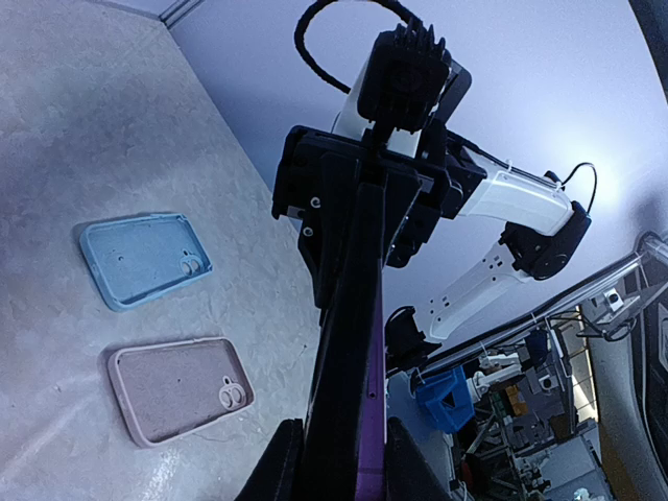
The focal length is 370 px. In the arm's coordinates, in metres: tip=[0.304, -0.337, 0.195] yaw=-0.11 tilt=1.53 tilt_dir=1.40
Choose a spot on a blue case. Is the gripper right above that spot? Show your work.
Blue case: at (140, 258)
Spot straight below the gripper: (68, 489)
Error right in the image ≈ -0.041 m, ignoring height (the point only appears right of the landing spot because of the viewpoint)
Error up in the image ≈ 0.205 m
Image right, in the arm's axes = (cos(yaw), sin(yaw)) = (cos(-0.11), sin(-0.11)) = (0.994, -0.110)
Image up, in the arm's axes = (-sin(yaw), cos(yaw)) = (0.110, 0.994)
Move = error right · image right + error up · image up = -0.041 · (0.994, -0.110) + 0.205 · (0.110, 0.994) = (-0.018, 0.208) m
Target = tip + move = (0.304, -0.337) + (-0.018, 0.208) = (0.286, -0.129) m
Length of the move = √((-0.018)² + 0.208²) = 0.209 m
Lined up (within 0.02 m)? 0.209 ≥ 0.02, so no
